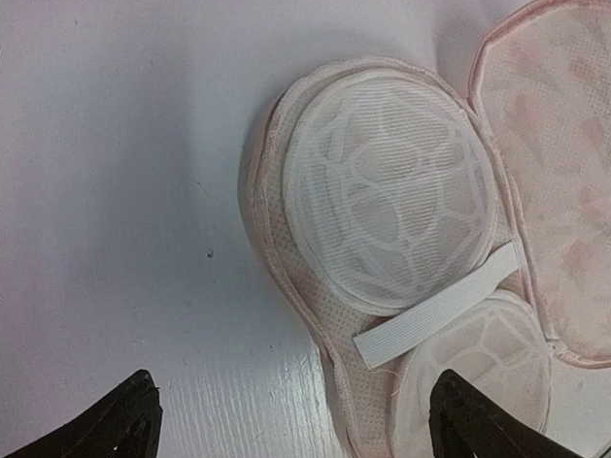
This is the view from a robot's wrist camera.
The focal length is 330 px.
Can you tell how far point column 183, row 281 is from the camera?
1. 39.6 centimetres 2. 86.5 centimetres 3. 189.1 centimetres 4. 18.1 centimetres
4

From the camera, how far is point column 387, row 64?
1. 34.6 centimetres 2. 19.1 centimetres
2

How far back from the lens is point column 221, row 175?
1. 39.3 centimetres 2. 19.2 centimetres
2

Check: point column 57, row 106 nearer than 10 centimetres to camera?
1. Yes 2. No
2

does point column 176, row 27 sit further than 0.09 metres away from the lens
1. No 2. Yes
2

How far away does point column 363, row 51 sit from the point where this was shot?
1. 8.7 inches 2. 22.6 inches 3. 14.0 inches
1

